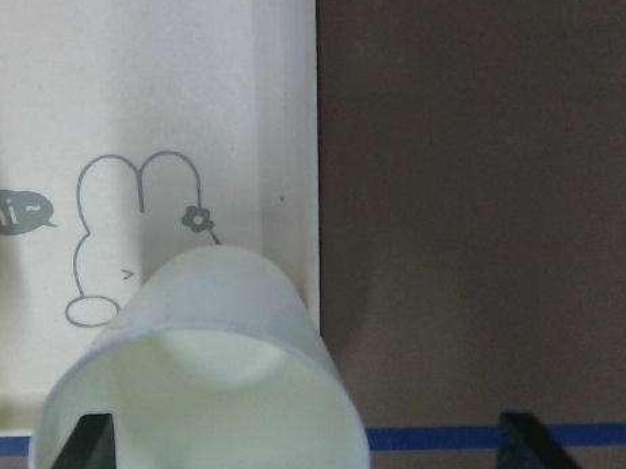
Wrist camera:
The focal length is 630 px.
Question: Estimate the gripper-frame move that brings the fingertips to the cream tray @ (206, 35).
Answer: left by 3.1 cm / up by 10.4 cm / forward by 4.9 cm

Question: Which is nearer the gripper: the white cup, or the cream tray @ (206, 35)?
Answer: the white cup

